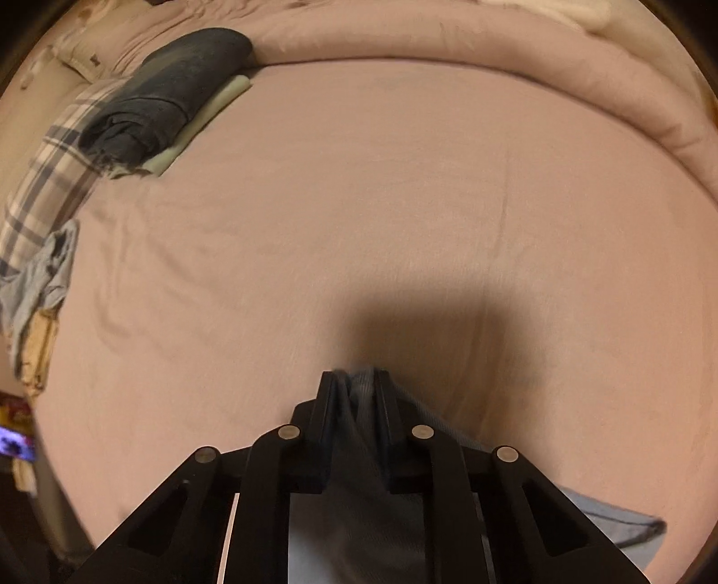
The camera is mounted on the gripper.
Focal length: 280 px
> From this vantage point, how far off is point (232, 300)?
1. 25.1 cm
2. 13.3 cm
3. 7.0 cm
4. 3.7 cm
2.
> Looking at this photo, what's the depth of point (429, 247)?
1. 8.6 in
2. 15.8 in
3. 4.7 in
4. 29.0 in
3.
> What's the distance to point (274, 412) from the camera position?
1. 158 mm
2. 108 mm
2.
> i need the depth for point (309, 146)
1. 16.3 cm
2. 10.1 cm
1.
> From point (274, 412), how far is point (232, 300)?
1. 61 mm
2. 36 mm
1.
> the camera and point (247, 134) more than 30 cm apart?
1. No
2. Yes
1.
